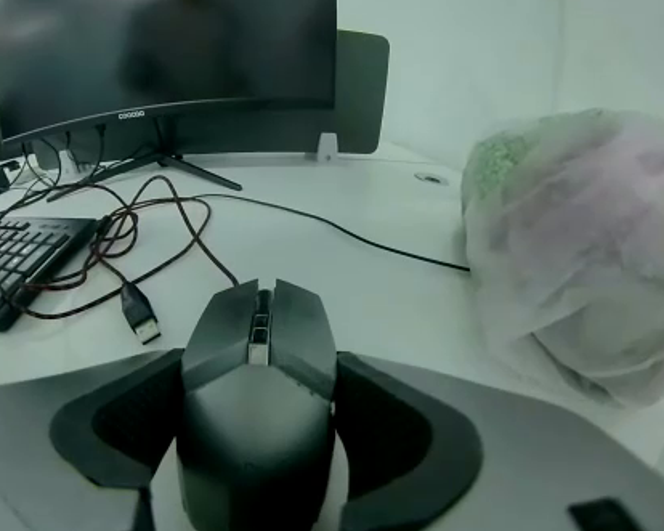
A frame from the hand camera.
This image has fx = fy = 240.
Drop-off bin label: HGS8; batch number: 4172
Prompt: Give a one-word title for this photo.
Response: Workstation

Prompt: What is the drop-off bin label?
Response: HGS8

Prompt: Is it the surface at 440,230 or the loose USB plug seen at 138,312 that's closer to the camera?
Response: the loose USB plug seen at 138,312

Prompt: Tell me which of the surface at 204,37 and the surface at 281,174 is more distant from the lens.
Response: the surface at 281,174

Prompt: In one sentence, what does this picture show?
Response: A gripper holds a dark computer mouse over a white desk with a monitor, a keyboard, tangled cables and a translucent plastic bag.

